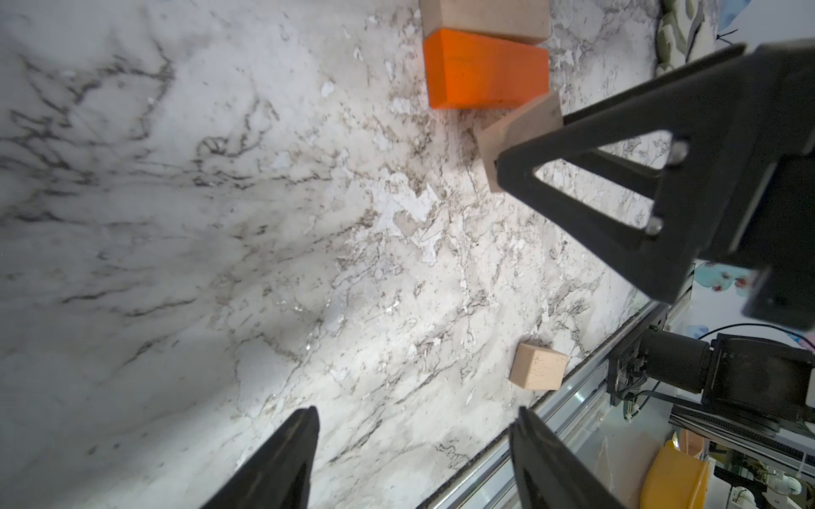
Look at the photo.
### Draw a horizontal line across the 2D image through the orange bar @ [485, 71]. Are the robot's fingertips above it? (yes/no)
no

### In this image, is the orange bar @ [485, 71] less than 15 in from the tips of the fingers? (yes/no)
yes

